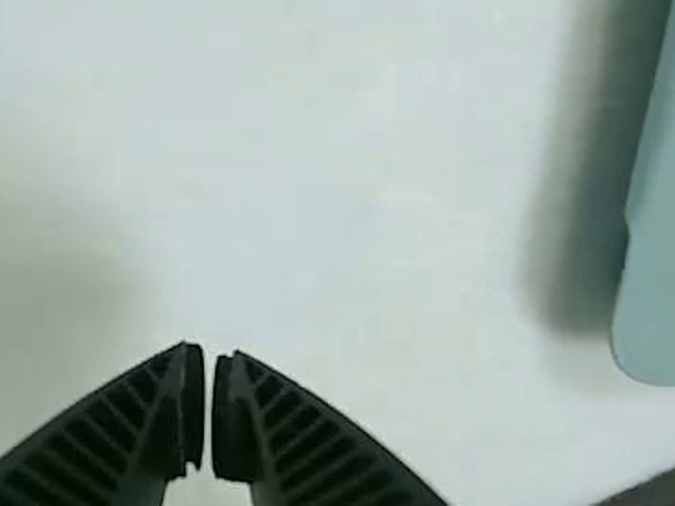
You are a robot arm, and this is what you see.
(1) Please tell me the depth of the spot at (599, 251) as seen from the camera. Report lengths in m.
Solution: 0.173 m
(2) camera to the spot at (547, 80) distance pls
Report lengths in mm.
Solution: 156 mm
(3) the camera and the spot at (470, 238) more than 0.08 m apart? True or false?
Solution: true
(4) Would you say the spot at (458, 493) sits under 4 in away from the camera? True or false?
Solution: false
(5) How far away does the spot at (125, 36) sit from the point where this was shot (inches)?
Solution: 5.3 in
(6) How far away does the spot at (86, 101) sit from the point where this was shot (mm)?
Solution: 136 mm
